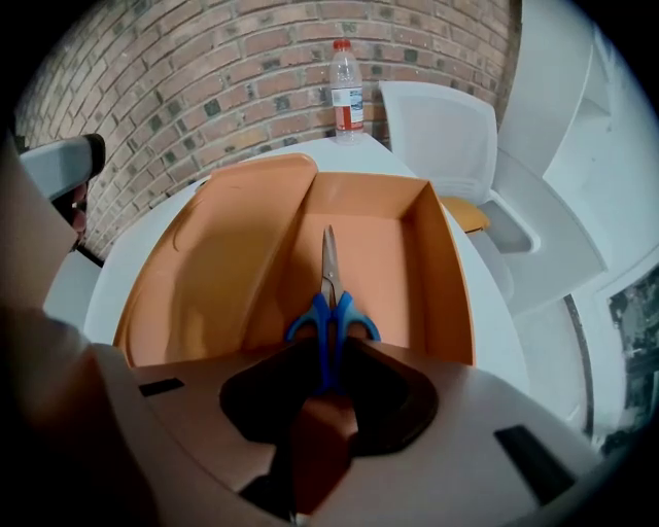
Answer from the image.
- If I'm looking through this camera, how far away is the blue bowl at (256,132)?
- I don't see any blue bowl in this image.
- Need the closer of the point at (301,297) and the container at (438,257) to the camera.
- The container at (438,257) is in front.
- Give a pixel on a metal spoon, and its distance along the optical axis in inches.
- I can't answer that: there isn't a metal spoon in the photo.
